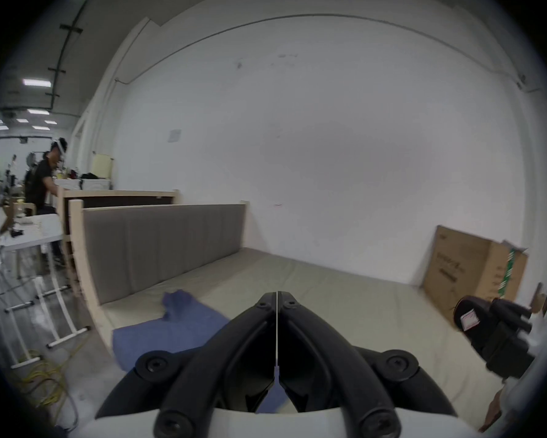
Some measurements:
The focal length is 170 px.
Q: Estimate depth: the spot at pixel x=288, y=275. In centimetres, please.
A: 101.6 cm.
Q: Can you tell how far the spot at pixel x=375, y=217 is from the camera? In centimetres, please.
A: 110.1 cm.
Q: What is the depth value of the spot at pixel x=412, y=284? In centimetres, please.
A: 99.4 cm.
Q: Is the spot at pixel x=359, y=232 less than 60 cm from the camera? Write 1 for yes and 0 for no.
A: 0
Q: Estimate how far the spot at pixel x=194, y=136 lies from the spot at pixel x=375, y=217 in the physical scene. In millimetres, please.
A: 1842 mm.
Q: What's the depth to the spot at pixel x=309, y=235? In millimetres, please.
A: 1274 mm.
